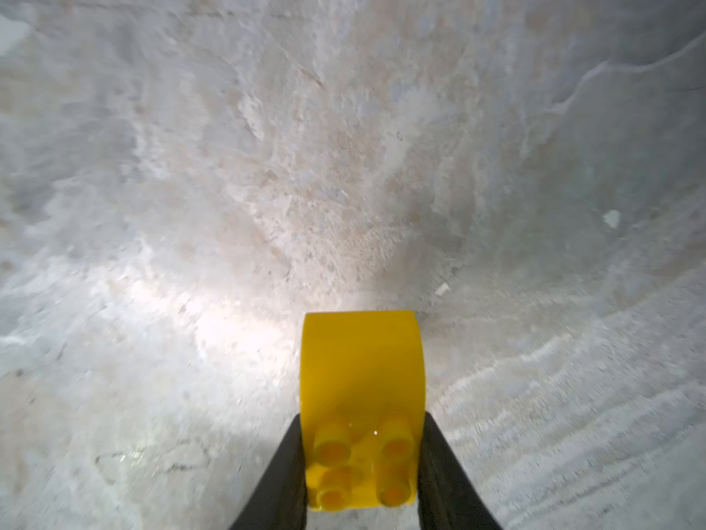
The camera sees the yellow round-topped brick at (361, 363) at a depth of 7.8 cm.
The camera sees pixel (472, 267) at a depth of 13.7 cm.
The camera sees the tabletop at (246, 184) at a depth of 11.9 cm.
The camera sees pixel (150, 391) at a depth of 14.4 cm.
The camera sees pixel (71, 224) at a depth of 11.8 cm.
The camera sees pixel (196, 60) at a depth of 10.5 cm.
